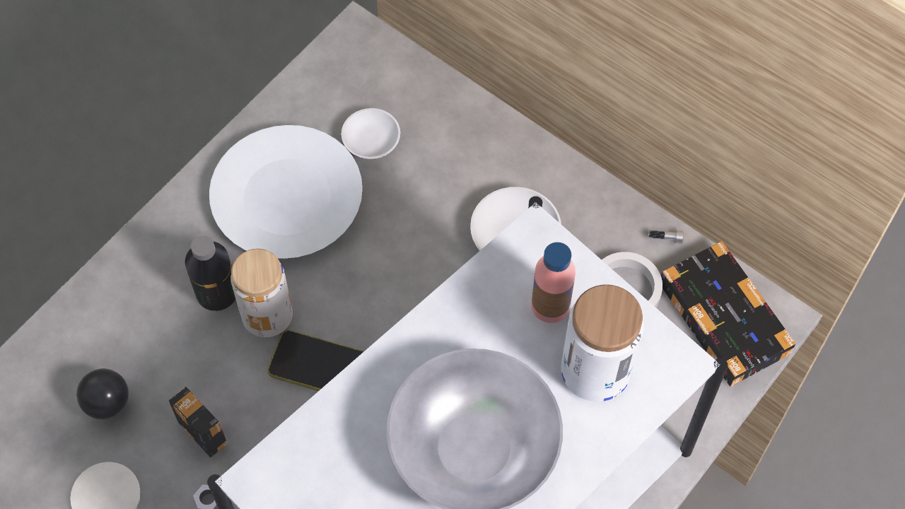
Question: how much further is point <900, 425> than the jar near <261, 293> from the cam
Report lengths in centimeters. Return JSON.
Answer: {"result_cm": 99}

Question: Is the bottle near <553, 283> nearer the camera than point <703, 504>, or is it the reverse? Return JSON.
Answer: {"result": "bottle near <553, 283>"}

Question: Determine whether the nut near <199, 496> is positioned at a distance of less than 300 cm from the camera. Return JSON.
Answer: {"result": true}

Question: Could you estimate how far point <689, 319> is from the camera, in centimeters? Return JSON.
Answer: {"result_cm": 206}

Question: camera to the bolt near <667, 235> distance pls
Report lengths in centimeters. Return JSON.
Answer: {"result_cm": 213}

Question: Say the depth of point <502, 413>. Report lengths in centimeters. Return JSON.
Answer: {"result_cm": 171}

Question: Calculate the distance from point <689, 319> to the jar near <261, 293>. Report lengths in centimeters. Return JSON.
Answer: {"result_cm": 58}

